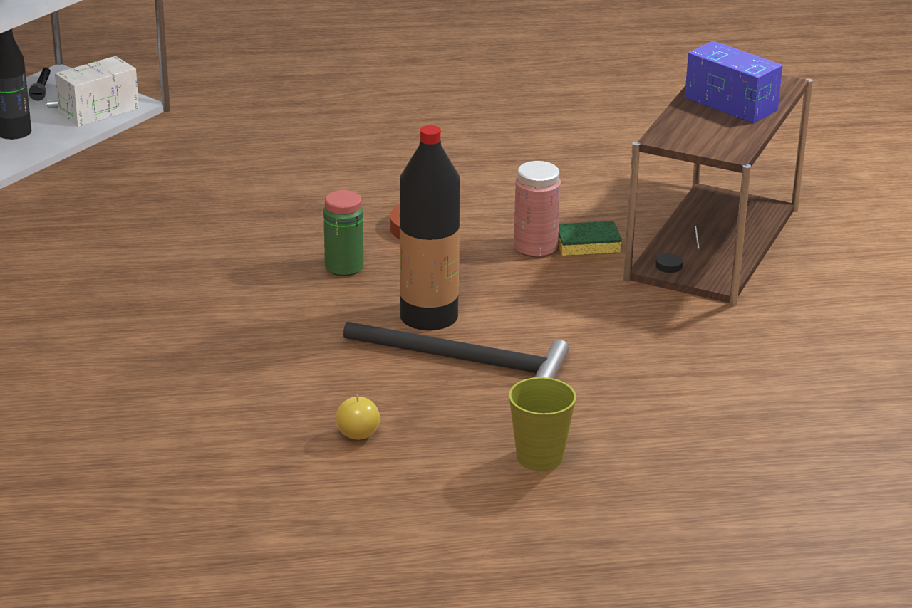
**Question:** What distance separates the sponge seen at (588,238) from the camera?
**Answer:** 3.2 m

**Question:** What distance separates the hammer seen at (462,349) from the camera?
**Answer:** 2.9 m

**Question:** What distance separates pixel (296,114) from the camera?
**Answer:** 3.6 m

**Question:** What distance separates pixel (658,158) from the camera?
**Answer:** 3.5 m

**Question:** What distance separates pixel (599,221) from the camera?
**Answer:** 3.2 m

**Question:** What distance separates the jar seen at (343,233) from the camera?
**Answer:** 3.1 m

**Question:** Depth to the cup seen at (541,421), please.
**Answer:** 2.6 m

